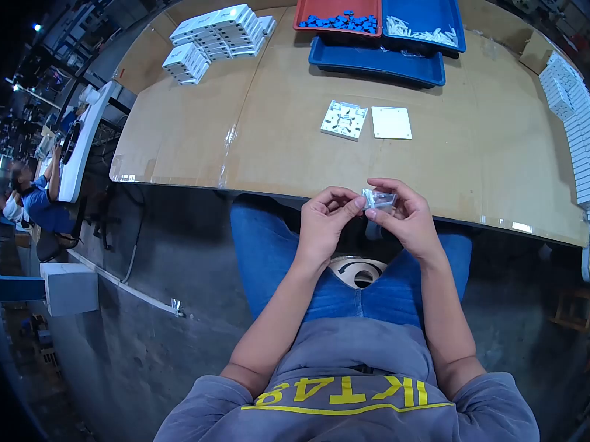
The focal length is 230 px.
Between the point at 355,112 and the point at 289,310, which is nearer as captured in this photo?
the point at 289,310

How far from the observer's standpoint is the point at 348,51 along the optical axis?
0.49 meters

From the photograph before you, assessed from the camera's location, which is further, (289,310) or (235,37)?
(235,37)

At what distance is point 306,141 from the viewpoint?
48.8 cm

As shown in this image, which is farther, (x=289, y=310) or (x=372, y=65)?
(x=372, y=65)

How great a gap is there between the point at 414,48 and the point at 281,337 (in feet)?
2.55

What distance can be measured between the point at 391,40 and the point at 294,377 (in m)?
0.82

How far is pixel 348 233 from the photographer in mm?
1042

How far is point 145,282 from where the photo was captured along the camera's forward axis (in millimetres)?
1431

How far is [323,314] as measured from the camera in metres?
0.42

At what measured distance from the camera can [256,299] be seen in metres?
0.50

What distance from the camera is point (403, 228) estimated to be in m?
0.30

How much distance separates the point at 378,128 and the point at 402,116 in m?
0.07

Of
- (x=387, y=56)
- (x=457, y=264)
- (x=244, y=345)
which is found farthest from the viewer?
(x=387, y=56)

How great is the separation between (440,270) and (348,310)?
20.0cm

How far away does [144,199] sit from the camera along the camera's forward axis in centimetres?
139.9

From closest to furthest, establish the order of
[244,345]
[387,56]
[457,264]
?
[244,345] < [457,264] < [387,56]

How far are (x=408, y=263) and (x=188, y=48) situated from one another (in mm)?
858

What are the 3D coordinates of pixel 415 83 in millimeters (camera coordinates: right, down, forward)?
(299, -362, 447)

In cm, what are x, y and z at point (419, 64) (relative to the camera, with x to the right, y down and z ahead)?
(32.8, -44.2, 44.8)

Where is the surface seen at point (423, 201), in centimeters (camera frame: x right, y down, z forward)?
(19.3, -3.0, 30.3)

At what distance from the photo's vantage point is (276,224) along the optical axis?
0.59 meters

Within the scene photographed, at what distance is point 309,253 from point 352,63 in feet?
1.72
